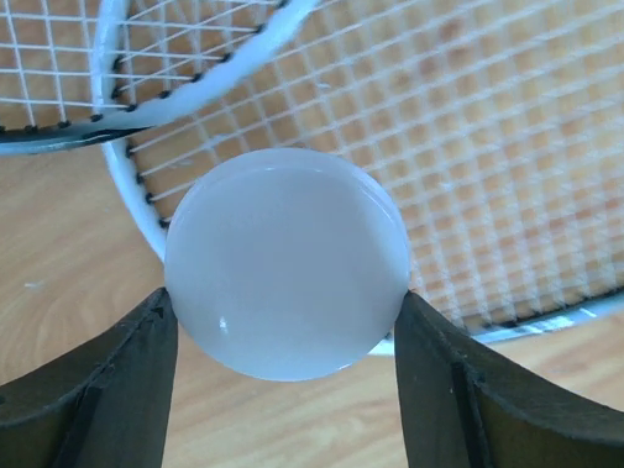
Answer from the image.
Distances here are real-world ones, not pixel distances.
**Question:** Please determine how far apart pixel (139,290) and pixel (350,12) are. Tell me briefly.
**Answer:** distance from pixel (139,290) to pixel (350,12) is roughly 11.3 cm

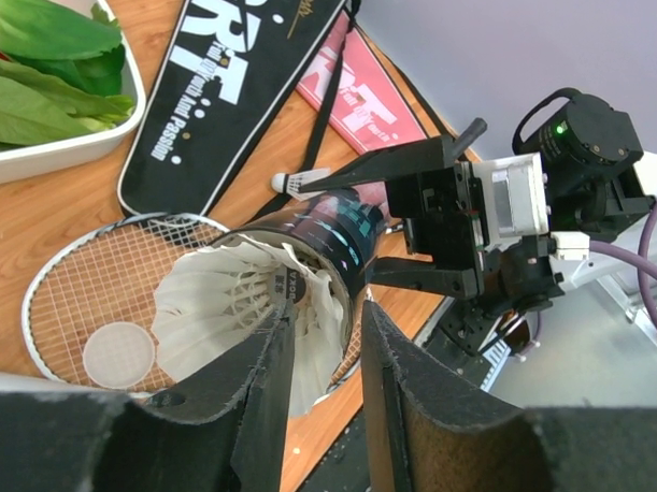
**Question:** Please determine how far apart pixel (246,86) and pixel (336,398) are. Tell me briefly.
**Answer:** distance from pixel (246,86) to pixel (336,398) is roughly 44.8 cm

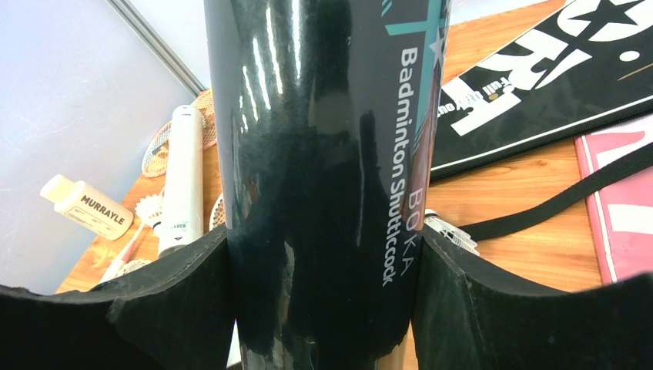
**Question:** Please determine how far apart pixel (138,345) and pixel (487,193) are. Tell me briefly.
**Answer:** distance from pixel (138,345) to pixel (487,193) is roughly 38.2 cm

